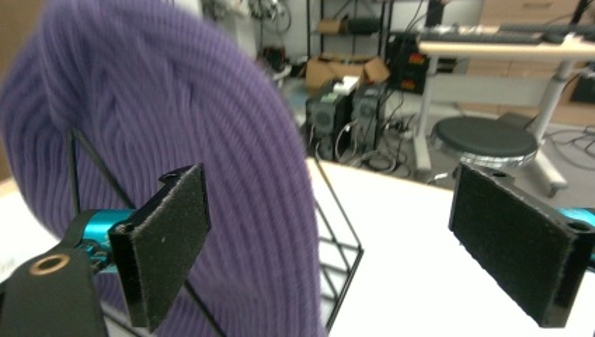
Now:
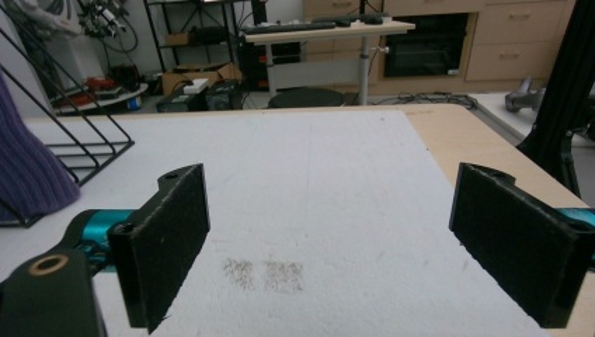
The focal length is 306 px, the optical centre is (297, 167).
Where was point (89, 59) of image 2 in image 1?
[247, 38]
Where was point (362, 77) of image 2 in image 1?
[548, 105]
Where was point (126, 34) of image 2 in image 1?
[283, 16]
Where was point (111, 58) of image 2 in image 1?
[264, 37]
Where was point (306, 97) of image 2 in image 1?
[482, 131]
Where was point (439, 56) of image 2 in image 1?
out of view
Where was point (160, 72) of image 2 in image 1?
[305, 56]
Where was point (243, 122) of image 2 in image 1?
hidden
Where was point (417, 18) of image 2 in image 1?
out of view
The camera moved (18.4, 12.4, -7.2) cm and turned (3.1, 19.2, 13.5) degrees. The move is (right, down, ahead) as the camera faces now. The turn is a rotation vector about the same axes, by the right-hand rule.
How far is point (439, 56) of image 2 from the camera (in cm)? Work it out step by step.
Same point in image 1: out of view, so can't triangulate
Depth by eye ≈ 247.8 cm
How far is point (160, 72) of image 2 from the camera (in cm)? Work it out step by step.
Same point in image 1: (305, 56)
Lens distortion: small
Without the rotation = (305, 56) rotated by (-3.1, -19.2, -13.5) degrees = (175, 82)
Shift in x = 175 - 160 = 15 px
Pixels from centre = 175 - 297 = -122 px
Depth = (focal length * move right - pixels from centre * move ahead) / shift = (306 * 18.4 - (-122) * (-7.2)) / 15 = (5630.4 - 878.4) / 15 = 4752 / 15 = 316.8 cm
